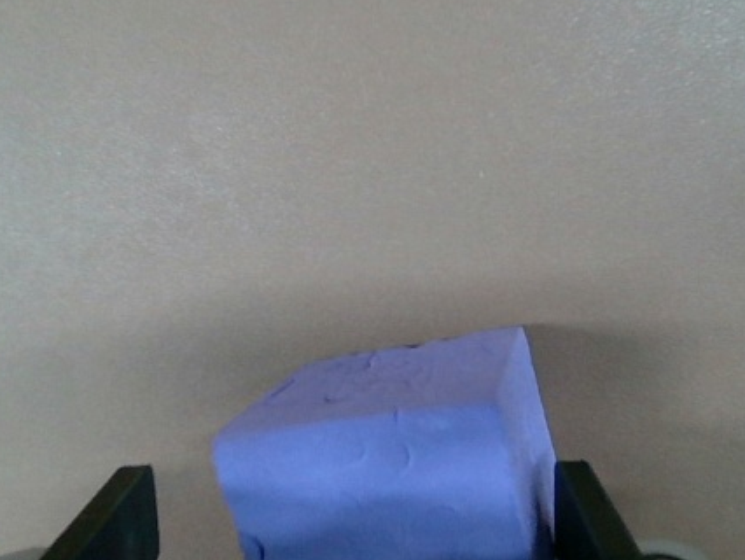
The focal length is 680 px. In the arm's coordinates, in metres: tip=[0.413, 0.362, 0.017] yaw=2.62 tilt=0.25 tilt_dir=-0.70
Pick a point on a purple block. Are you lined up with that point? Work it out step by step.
Purple block: pixel (387, 478)
Going straight down, the gripper lands at: (356, 473)
Offset right in the picture ≈ 0.019 m
Offset up in the picture ≈ 0.020 m
Picture right, in the arm's axes = (cos(yaw), sin(yaw)) = (cos(2.62), sin(2.62)) = (-0.867, 0.498)
Picture up, in the arm's axes = (-sin(yaw), cos(yaw)) = (-0.498, -0.867)
Move = offset right × picture right + offset up × picture up = 0.019 × (-0.867, 0.498) + 0.020 × (-0.498, -0.867) = (-0.026, -0.008) m
New position = tip + move = (0.413, 0.362) + (-0.026, -0.008) = (0.387, 0.354) m
Length of the move = √((-0.026)² + (-0.008)²) = 0.027 m
Lined up (within 0.02 m)? 0.027 ≥ 0.02, so no
